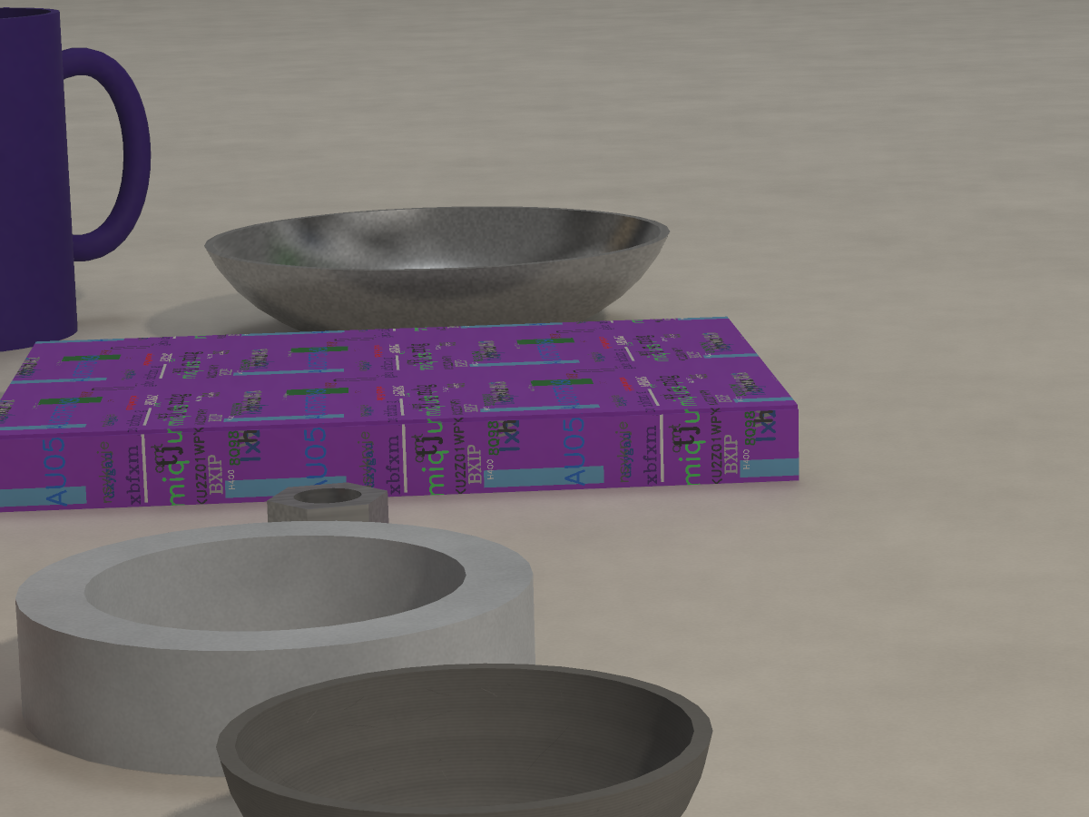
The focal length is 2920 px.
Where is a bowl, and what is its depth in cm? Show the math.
Pixel: (436, 248)
Endpoints: (222, 274), (654, 259)
Size in the image = sqrt((654 - 222)^2 + (274 - 259)^2) = 432 px
True size ≈ 14.3 cm
Depth = focal length * true size / size in the image = 2920 * 14.3 / 432 = 96.7 cm
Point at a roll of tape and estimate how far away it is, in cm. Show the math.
Pixel: (249, 584)
Endpoints: (20, 668), (534, 624)
Size in the image = sqrt((534 - 20)^2 + (668 - 624)^2) = 516 px
True size ≈ 10.0 cm
Depth = focal length * true size / size in the image = 2920 * 10.0 / 516 = 56.6 cm
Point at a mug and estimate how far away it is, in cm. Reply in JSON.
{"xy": [44, 175], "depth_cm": 100.5}
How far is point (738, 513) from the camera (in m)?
0.73
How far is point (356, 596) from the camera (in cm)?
62.1
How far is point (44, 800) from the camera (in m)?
0.53
